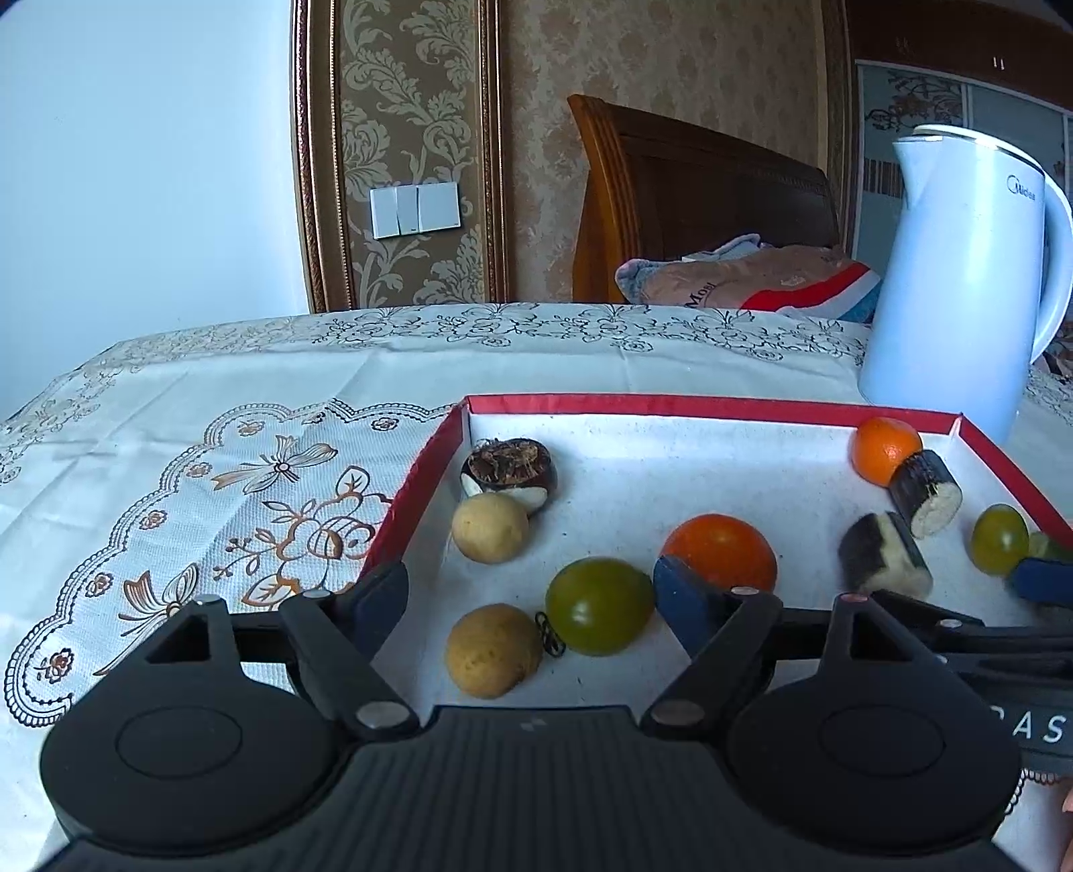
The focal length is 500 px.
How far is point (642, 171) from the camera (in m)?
1.065
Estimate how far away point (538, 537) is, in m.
0.212
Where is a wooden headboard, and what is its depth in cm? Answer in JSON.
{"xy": [672, 189], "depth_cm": 114.5}
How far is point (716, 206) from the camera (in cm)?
128.6
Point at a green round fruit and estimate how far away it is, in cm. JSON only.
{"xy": [597, 604], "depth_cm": 14.7}
